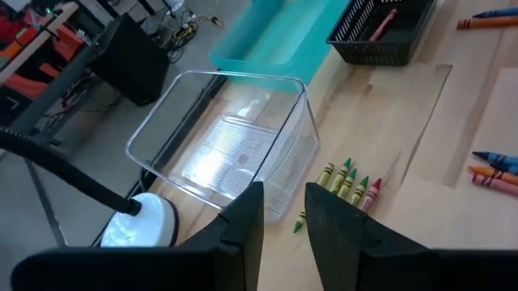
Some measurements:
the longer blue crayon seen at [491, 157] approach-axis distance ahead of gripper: 12.9 centimetres
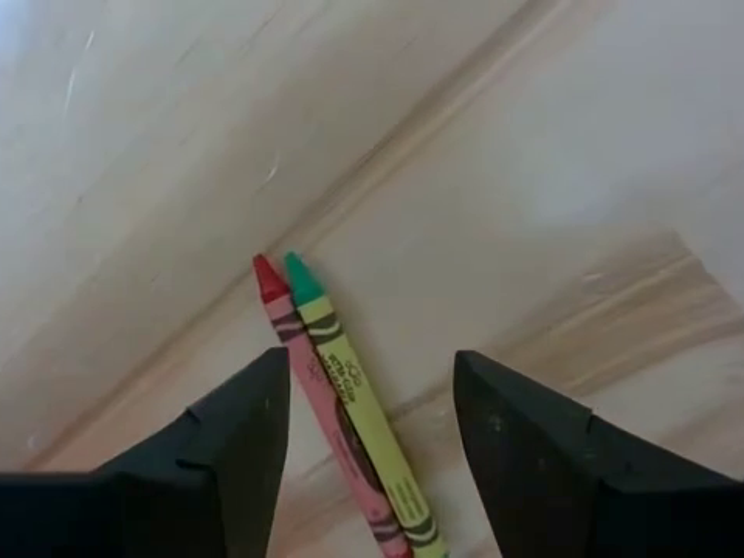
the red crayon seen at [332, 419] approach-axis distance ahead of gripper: 1.7 centimetres
